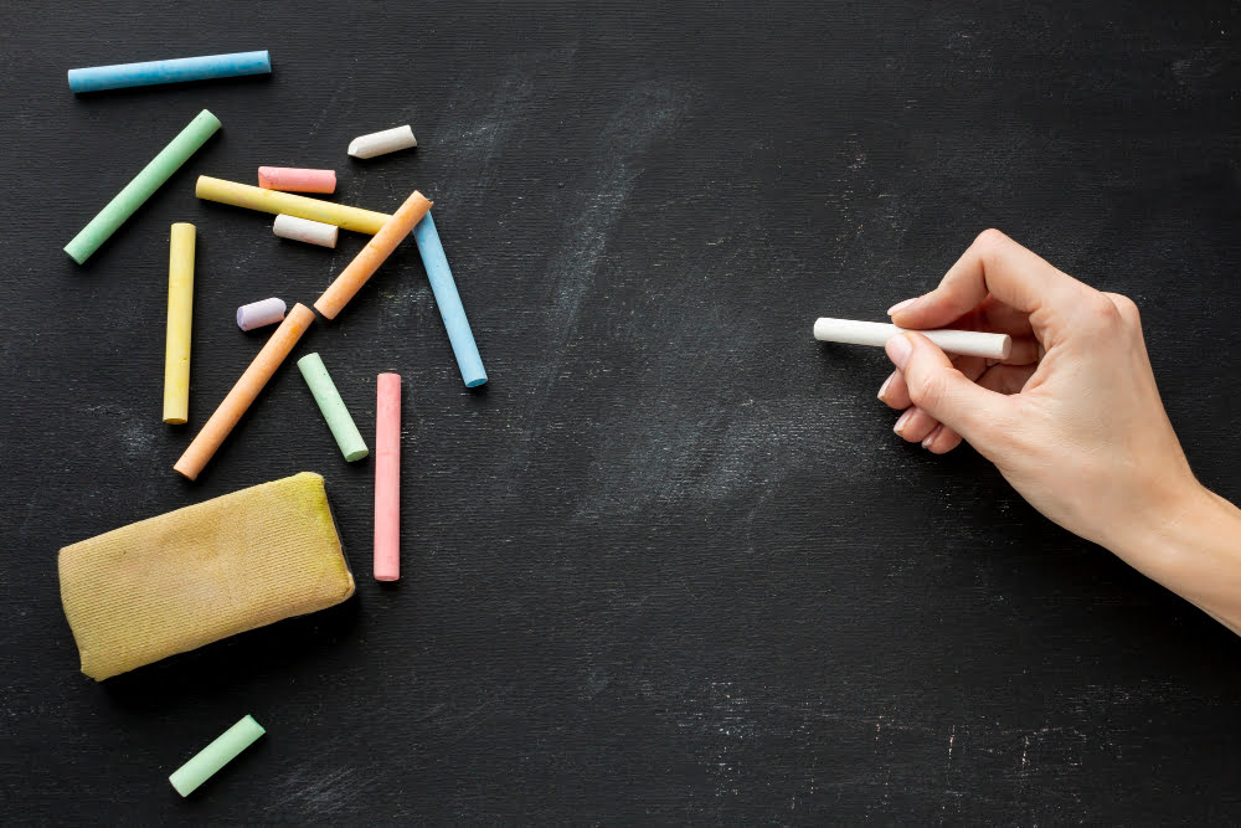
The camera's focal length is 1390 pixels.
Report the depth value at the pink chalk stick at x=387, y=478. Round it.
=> Roughly 54 centimetres
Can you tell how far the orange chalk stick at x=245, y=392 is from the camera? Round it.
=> Roughly 54 centimetres
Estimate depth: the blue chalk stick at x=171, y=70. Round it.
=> Roughly 57 centimetres
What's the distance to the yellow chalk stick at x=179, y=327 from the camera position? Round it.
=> Roughly 55 centimetres
